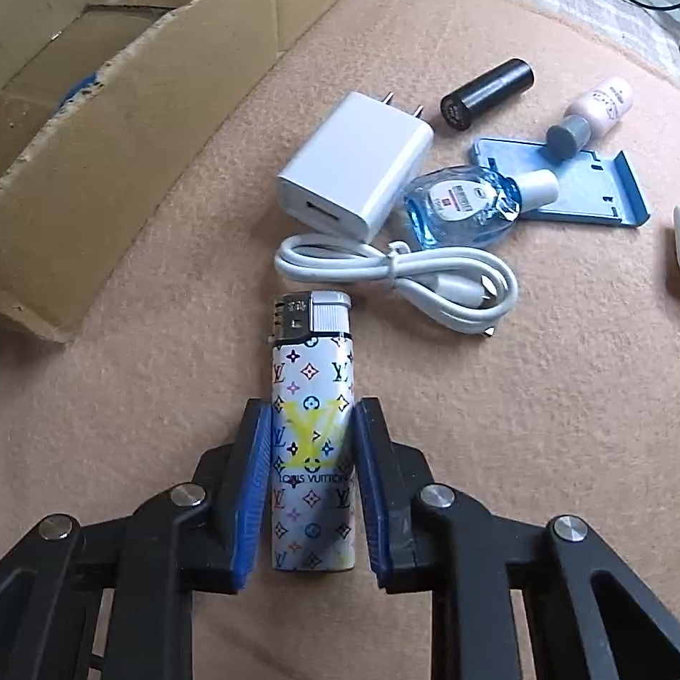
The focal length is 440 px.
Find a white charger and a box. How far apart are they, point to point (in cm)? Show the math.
White charger: pixel (343, 184), depth ≈ 13.0 cm
Box: pixel (145, 49), depth ≈ 10.1 cm
Difference in the image plane ≈ 6.5 cm
Depth difference = 13.0 - 10.1 = 2.9 cm
Distance = √(difference in the image plane² + depth difference²) = √(6.5² + 2.9²) = 7.1 cm
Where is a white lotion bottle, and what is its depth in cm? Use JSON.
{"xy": [600, 107], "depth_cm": 14.7}
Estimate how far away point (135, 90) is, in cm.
10.7
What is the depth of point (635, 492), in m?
0.111
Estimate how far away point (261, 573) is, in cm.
11.1
